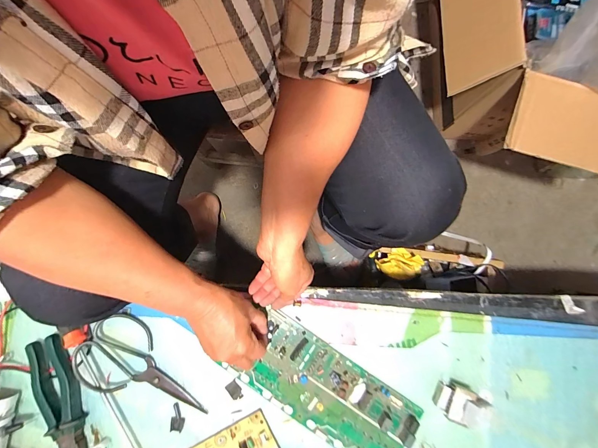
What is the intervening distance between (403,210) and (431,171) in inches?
1.89

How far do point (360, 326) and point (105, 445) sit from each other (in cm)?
39.6

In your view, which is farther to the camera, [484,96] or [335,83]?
[484,96]

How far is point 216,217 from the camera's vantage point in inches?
26.92

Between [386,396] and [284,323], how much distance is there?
0.180 m

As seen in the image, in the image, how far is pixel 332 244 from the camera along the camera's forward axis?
67.2 cm

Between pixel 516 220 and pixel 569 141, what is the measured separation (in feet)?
1.129

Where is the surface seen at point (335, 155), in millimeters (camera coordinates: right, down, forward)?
(39, -74, 295)

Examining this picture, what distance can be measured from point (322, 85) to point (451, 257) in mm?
512

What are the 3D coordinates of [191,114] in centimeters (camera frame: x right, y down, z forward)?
(-17.0, -17.4, 43.7)

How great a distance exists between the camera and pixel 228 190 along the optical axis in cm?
73.8

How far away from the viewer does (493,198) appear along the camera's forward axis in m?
0.759

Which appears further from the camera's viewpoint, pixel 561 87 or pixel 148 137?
pixel 561 87

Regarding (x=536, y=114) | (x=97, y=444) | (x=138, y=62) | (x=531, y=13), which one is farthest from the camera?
(x=531, y=13)

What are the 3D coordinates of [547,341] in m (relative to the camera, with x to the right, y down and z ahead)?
(0.380, 0.180, 0.419)

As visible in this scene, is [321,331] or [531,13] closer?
[321,331]

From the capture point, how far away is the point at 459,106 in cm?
63.2

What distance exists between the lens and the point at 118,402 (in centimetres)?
40.1

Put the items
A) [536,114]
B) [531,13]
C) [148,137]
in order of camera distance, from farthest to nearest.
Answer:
[531,13] > [536,114] > [148,137]

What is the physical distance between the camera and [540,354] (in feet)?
1.370

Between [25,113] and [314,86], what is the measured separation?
24.1 cm

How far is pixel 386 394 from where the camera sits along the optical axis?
15.65 inches

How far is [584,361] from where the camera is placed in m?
0.413
